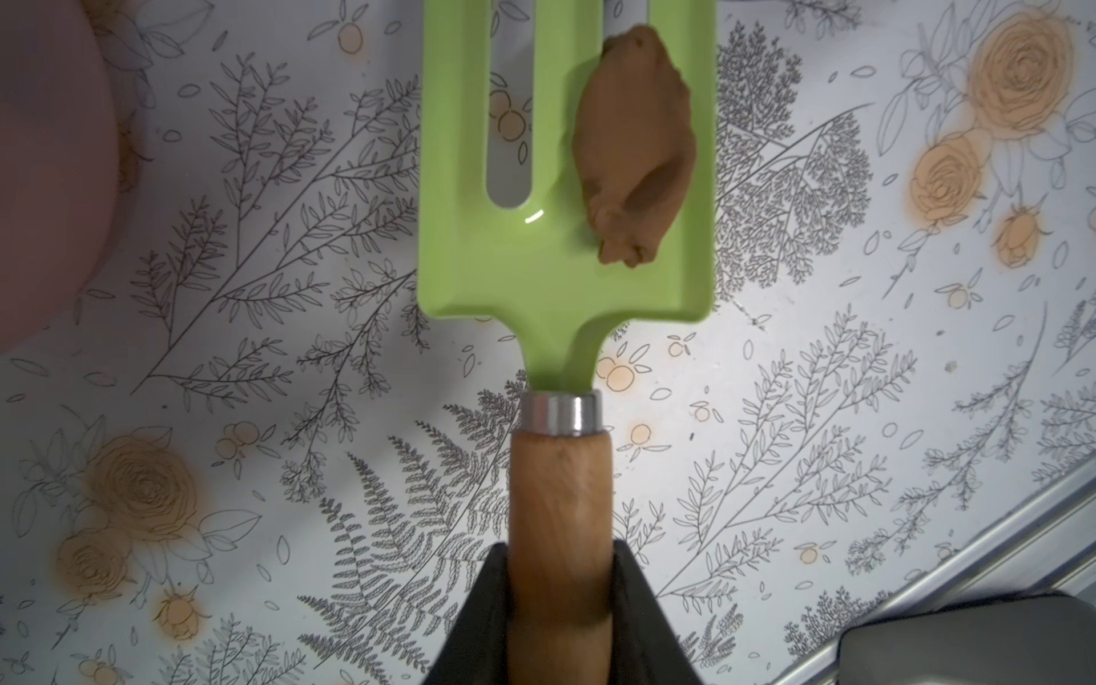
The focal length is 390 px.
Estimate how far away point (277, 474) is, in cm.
15.6
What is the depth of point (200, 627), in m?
0.167
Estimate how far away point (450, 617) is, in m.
0.171
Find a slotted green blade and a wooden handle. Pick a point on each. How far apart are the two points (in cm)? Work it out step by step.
Slotted green blade: pixel (508, 265), depth ≈ 9.0 cm
Wooden handle: pixel (561, 469), depth ≈ 7.6 cm
Gap in the image plane ≈ 4.2 cm
Depth gap = 9.0 - 7.6 = 1.4 cm
Total distance = √(gap in the image plane² + depth gap²) = √(4.2² + 1.4²) = 4.4 cm
